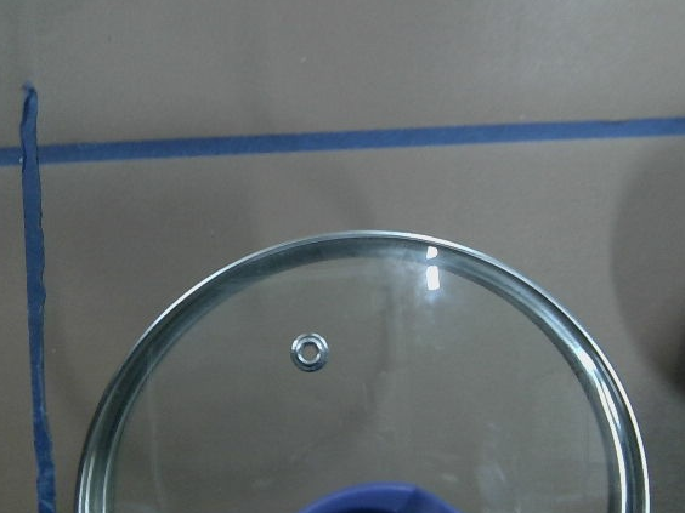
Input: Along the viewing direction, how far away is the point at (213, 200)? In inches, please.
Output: 11.6 inches
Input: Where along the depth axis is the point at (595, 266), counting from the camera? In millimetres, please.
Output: 300 millimetres
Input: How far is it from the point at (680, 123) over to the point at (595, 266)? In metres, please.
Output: 0.090 metres
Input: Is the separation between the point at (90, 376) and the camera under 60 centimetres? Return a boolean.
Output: true
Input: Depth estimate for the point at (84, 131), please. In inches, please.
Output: 11.5 inches
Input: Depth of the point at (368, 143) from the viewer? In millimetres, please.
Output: 297 millimetres
